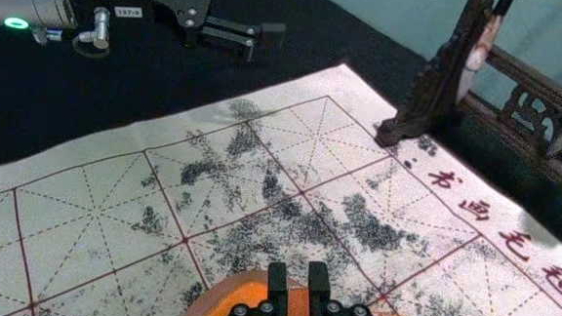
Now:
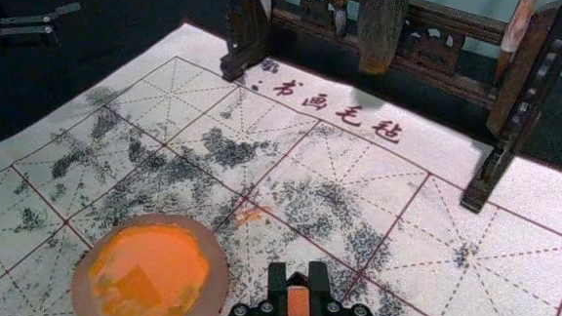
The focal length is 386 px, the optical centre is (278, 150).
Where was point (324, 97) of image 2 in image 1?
[486, 207]
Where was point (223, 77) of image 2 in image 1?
[375, 139]
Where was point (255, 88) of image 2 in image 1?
[408, 165]
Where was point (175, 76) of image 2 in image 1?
[323, 117]
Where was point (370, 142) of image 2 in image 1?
[539, 288]
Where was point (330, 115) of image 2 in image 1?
[492, 233]
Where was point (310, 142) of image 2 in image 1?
[467, 258]
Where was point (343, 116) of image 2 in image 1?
[508, 241]
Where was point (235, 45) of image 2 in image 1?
[405, 113]
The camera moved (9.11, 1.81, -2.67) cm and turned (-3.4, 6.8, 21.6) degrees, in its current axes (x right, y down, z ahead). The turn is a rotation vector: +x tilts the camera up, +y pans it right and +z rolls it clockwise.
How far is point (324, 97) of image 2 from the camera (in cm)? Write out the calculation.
Match in image 1: (486, 207)
Lens distortion: small
With the camera's turn undone = (486, 207) rotated by (3.4, -6.8, -21.6) degrees = (433, 114)
Disparity in x = 433 - 324 = 109 px
Pixels from centre = 433 - 278 = 155 px
Depth = (focal length × move right - pixels from centre × move ahead) / disparity = (386 × 9.11 - 155 × (-2.67)) / 109 = (3516.46 - (-413.85)) / 109 = 3930.31 / 109 = 36.1 cm
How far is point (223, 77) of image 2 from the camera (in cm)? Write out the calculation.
Match in image 1: (375, 139)
Lens distortion: small
With the camera's turn undone = (375, 139) rotated by (3.4, -6.8, -21.6) degrees = (314, 91)
Disparity in x = 314 - 223 = 91 px
Pixels from centre = 314 - 278 = 36 px
Depth = (focal length × move right - pixels from centre × move ahead) / disparity = (386 × 9.11 - 36 × (-2.67)) / 91 = (3516.46 - (-96.12)) / 91 = 3612.58 / 91 = 39.7 cm
